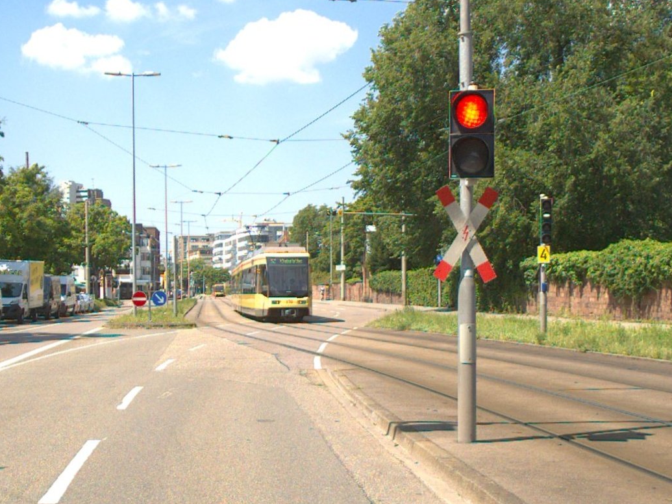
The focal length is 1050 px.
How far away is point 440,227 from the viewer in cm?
5630

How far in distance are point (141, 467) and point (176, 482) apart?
0.83m

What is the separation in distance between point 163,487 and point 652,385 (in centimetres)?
927

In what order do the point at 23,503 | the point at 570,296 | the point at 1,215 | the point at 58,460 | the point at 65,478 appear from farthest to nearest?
the point at 1,215, the point at 570,296, the point at 58,460, the point at 65,478, the point at 23,503

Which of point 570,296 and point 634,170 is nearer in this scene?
point 570,296

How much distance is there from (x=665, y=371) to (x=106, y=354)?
1228cm

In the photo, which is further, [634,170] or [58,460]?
[634,170]

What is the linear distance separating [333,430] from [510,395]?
3.52 m

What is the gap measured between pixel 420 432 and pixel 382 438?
516 mm

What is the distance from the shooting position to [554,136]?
4892 cm

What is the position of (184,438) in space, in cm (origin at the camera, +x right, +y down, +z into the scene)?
(-153, 179, 1043)

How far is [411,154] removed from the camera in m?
55.9

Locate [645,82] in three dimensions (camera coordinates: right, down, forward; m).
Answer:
(15.00, -7.81, 52.75)

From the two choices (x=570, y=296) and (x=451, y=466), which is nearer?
(x=451, y=466)

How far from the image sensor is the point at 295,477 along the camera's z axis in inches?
333

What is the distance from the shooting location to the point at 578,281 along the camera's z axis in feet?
138

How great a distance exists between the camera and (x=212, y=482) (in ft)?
26.3

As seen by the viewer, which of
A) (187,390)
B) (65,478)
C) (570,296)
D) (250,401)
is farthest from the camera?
(570,296)

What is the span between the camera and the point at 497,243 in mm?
49101

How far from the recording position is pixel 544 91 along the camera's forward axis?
4821 centimetres

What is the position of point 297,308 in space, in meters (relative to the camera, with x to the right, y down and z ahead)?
(-1.70, 2.38, 45.77)

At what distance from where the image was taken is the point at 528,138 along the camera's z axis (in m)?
50.7

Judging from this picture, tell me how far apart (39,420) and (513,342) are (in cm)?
1645
